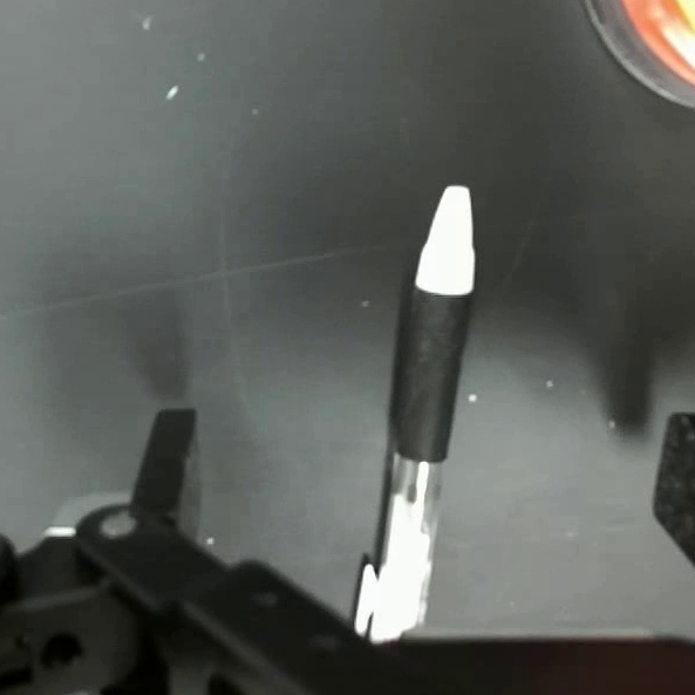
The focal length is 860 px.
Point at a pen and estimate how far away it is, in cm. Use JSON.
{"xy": [433, 327], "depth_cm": 17.0}
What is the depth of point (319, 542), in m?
0.189
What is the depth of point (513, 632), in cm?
19.4
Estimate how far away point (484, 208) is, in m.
0.165
